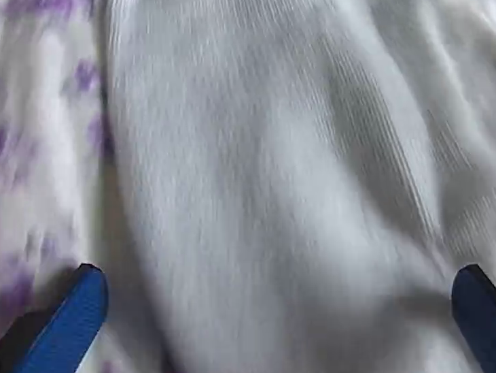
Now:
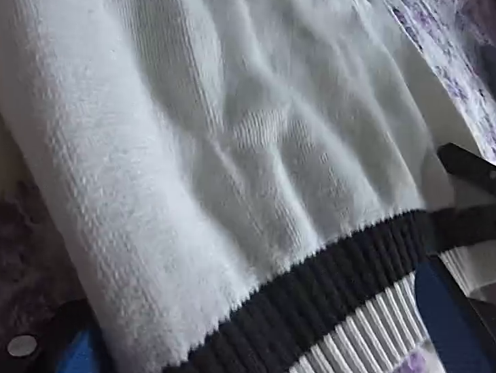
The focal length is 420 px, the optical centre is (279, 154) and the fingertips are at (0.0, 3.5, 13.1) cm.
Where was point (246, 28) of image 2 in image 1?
[456, 91]
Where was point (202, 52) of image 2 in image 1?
[408, 138]
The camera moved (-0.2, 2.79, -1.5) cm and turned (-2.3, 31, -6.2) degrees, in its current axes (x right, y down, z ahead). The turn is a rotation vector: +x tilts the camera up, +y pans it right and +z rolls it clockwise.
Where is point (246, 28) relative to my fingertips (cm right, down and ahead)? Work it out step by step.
Same point in image 1: (456, 91)
Lens distortion: noticeable, but triangulation still works here
Without the rotation = (456, 91) rotated by (2.3, -31, 6.2) degrees = (226, 85)
Disparity in y = 85 - 28 = 57 px
Pixels from centre = 85 - 154 = -69 px
Depth = (focal length * move down - pixels from centre * move ahead) / disparity = (420 * 2.79 - (-69) * (-1.5)) / 57 = (1171.8 - 103.5) / 57 = 1068.3 / 57 = 18.7 cm
Right of the camera ≈ -1.5 cm
Down from the camera ≈ -5.8 cm
Offset = (right, down, depth) - fingertips = (-1.5, -5.8, 18.7) - (0.0, 3.5, 13.1) = (-1.5, -9.3, 5.6) cm
If I closed now, would that point be between the fingertips? no
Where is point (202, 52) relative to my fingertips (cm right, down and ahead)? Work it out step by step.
Same point in image 1: (408, 138)
Lens distortion: small
Without the rotation = (408, 138) rotated by (2.3, -31, 6.2) degrees = (177, 122)
Disparity in y = 122 - 52 = 70 px
Pixels from centre = 122 - 154 = -32 px
Depth = (focal length * move down - pixels from centre * move ahead) / disparity = (420 * 2.79 - (-32) * (-1.5)) / 70 = (1171.8 - 48) / 70 = 1123.8 / 70 = 16.1 cm
Right of the camera ≈ -3.1 cm
Down from the camera ≈ -4.0 cm
Offset = (right, down, depth) - fingertips = (-3.1, -4.0, 16.1) - (0.0, 3.5, 13.1) = (-3.1, -7.5, 3.0) cm
If I closed now, would that point be between the fingertips? no
